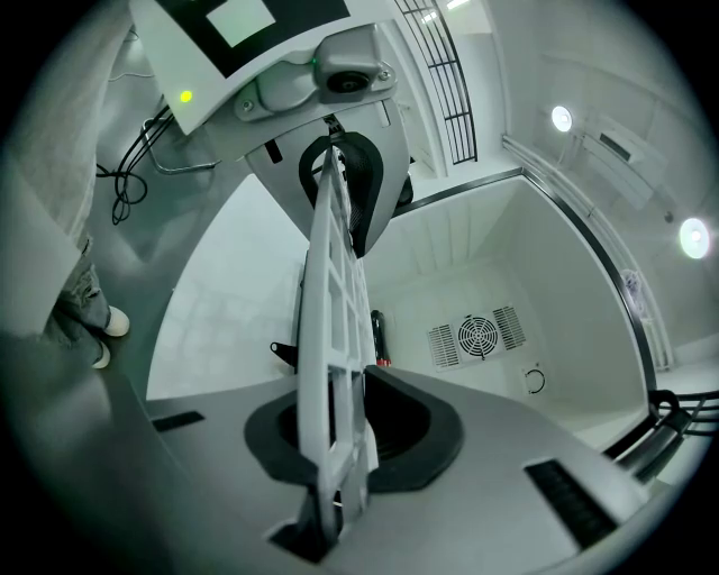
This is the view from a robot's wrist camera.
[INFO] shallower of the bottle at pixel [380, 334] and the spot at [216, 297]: spot at [216, 297]
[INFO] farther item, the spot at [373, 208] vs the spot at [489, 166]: spot at [489, 166]
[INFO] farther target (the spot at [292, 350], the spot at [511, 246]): spot at [511, 246]
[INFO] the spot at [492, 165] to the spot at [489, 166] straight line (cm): 12
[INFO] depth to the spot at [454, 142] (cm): 319
